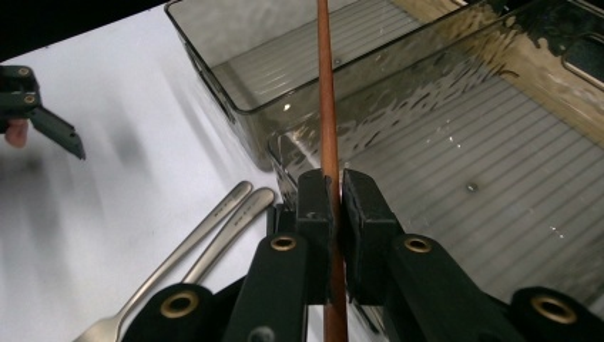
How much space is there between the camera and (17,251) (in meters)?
0.24

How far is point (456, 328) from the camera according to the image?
47 mm

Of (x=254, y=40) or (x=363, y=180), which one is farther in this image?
(x=254, y=40)

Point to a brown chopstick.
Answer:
(326,86)

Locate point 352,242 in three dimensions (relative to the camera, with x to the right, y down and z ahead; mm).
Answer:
(13, 19, 80)

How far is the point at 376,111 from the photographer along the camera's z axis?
0.753 ft

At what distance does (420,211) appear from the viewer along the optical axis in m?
0.23

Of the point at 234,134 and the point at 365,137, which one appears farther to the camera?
the point at 234,134

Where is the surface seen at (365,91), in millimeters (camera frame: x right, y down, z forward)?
(41, -52, 202)

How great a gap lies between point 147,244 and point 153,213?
26 millimetres

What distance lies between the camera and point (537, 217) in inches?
8.72

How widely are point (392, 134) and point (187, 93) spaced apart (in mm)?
207

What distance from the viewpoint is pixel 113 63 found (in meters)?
0.35

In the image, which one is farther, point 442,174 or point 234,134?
point 234,134

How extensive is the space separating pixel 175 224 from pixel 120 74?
0.666 ft

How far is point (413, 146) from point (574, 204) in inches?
4.73

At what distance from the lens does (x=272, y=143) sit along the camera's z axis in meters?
0.18

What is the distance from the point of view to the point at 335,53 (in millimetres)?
325
